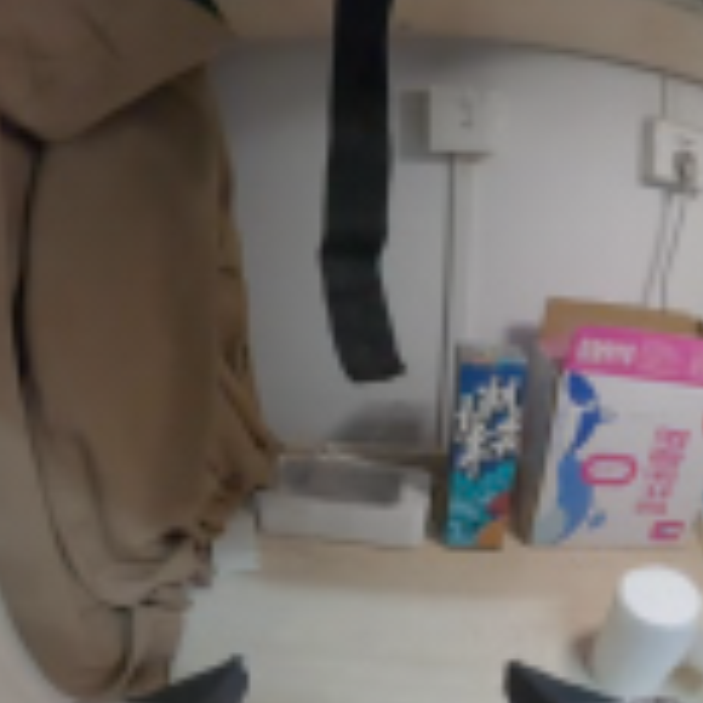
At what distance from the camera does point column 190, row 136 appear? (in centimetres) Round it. 33 centimetres.
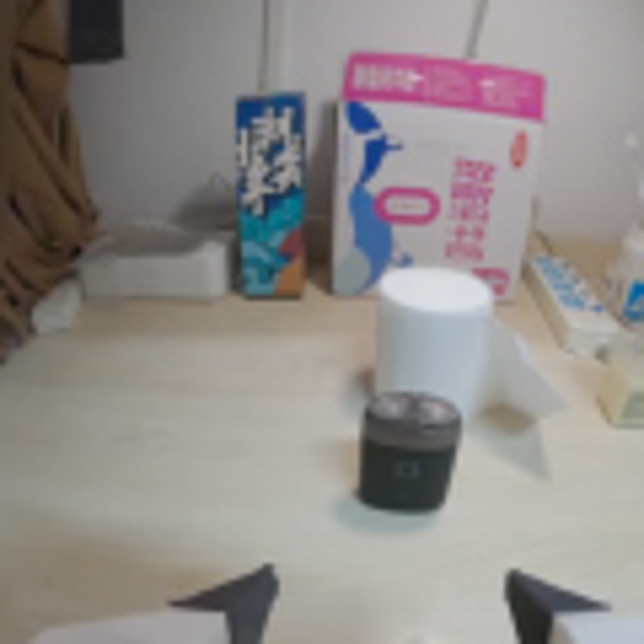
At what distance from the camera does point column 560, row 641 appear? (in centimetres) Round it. 8 centimetres.
